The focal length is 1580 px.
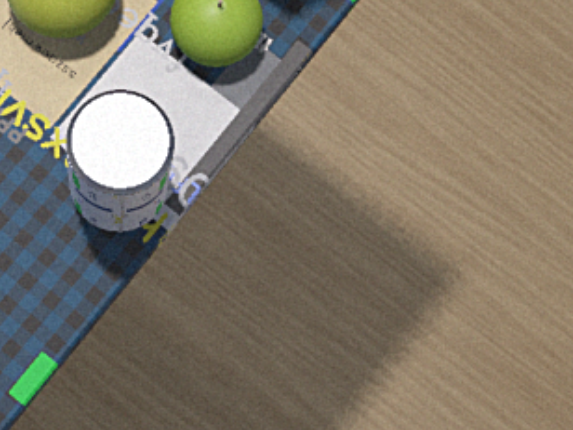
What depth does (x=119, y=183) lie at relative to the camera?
0.940 meters

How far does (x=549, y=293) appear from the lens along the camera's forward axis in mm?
2055

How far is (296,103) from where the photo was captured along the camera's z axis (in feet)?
6.789

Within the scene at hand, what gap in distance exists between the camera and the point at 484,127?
82.33 inches

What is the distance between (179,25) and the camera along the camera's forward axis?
1046 millimetres

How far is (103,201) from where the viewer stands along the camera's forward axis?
0.968 metres

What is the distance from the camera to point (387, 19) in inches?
82.95

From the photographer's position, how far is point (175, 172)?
107.0 centimetres
